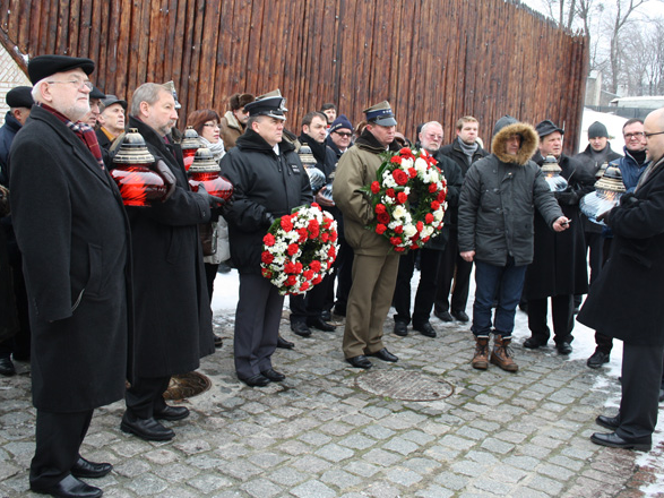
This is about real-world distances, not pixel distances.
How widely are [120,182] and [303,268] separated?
2.00 m

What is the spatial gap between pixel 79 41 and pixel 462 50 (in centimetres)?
852

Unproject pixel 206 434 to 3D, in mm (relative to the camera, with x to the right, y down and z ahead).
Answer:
(-819, 1206, 4268)

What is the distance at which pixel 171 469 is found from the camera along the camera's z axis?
3747mm

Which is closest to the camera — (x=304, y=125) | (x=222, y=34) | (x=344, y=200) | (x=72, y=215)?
(x=72, y=215)

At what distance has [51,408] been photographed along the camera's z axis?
3.17 metres

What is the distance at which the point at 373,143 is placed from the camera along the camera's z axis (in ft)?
19.4

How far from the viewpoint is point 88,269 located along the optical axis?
3.17m

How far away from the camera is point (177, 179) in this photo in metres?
4.06

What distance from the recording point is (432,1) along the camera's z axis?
12.6 meters

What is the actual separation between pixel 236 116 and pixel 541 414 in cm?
449

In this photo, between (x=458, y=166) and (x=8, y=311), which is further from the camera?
(x=458, y=166)

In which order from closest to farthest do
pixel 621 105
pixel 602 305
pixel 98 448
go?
pixel 98 448
pixel 602 305
pixel 621 105

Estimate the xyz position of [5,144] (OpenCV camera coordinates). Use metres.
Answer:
(-2.56, -0.82, 5.10)

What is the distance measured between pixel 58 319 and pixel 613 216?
3.64 metres

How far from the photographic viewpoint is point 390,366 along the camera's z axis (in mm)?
5963

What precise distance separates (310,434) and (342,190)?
220 cm

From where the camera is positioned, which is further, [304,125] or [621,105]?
[621,105]

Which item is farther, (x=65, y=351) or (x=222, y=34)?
(x=222, y=34)

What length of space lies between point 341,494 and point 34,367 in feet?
5.70

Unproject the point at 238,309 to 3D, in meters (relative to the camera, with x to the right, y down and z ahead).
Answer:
(-0.76, 0.49, 5.31)

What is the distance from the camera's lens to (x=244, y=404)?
4822 millimetres

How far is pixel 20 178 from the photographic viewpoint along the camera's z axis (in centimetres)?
303
